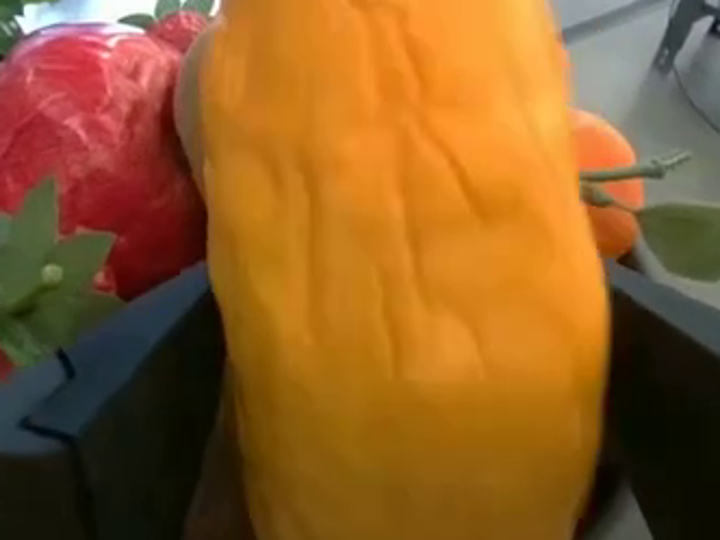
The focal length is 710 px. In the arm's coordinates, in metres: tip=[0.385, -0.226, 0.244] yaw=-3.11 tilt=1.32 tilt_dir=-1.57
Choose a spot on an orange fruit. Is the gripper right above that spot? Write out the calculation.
Orange fruit: pixel (397, 224)
Where the gripper would land: (417, 296)
Offset right in the picture ≈ -0.008 m
Offset up in the picture ≈ -0.018 m (measured in the arm's xy plane; from this camera angle, the point appears above the landing spot)
Picture right, in the arm's axes = (cos(yaw), sin(yaw)) = (cos(-3.11), sin(-3.11)) = (-1.000, -0.032)
Picture up, in the arm's axes = (-sin(yaw), cos(yaw)) = (0.032, -1.000)
Move = offset right × picture right + offset up × picture up = -0.008 × (-1.000, -0.032) + (-0.018) × (0.032, -1.000) = (0.007, 0.018) m
Goal = tip + move = (0.385, -0.226) + (0.007, 0.018) = (0.392, -0.208) m
Distance to move = √(0.007² + 0.018²) = 0.019 m
Lined up (within 0.02 m)? 0.019 < 0.02, so yes
